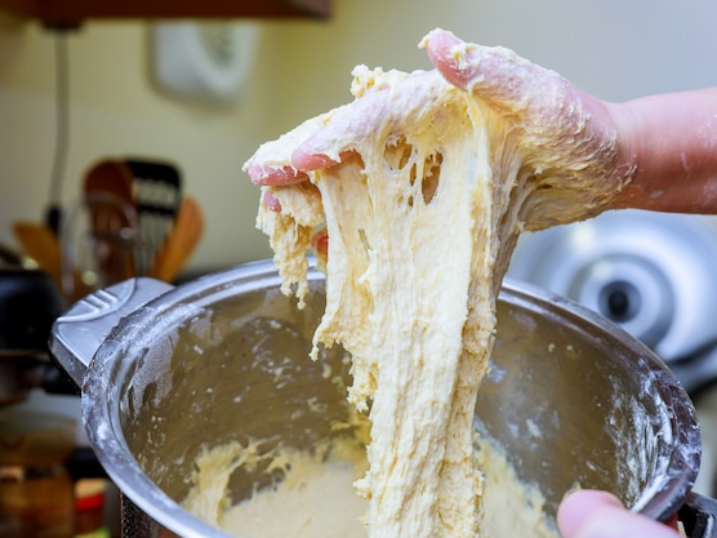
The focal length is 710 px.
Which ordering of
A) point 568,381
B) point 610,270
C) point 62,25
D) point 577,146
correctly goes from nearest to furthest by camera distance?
point 577,146
point 568,381
point 62,25
point 610,270

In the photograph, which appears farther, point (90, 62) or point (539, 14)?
point (539, 14)

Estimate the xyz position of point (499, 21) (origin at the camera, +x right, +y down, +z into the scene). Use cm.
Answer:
(28, -49, 141)

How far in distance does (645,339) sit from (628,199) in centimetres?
79

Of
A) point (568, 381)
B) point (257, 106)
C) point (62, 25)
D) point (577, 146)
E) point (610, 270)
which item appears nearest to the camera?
point (577, 146)

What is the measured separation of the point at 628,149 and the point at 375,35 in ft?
4.12

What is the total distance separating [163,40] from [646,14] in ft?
2.98

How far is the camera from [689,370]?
1.17m

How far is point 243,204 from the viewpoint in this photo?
1.74 meters

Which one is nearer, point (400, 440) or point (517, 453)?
point (400, 440)

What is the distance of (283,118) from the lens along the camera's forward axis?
1.81m

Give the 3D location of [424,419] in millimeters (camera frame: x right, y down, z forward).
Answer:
(41, 92, 434)

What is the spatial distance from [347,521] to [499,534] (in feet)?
0.42

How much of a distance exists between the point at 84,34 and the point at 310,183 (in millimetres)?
900

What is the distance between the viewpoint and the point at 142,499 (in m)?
0.30

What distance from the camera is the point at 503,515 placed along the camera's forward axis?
0.58 metres

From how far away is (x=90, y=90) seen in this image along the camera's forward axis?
1174mm

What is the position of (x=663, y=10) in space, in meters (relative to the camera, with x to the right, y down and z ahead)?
(0.56, -0.47, 1.30)

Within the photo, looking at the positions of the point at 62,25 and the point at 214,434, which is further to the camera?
the point at 62,25

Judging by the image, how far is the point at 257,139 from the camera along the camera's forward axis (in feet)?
5.85

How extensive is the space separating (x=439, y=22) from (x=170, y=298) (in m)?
1.17

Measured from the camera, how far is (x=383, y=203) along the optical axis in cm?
42

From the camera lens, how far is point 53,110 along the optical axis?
1084 millimetres
